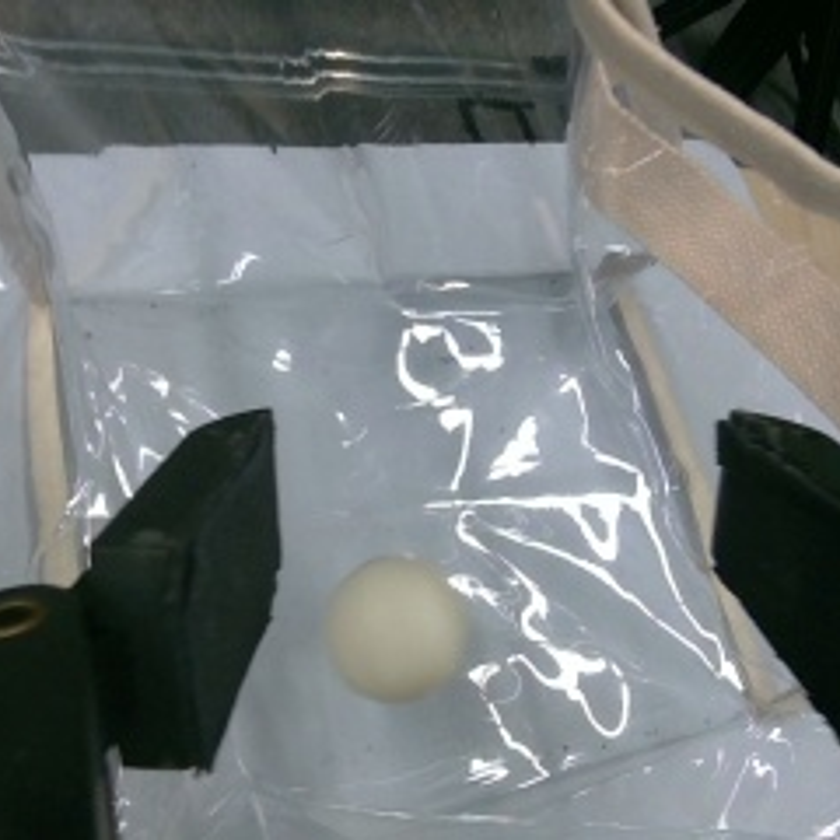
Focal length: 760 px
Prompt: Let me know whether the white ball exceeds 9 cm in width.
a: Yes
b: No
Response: b

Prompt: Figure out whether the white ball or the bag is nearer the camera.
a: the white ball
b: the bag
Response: a

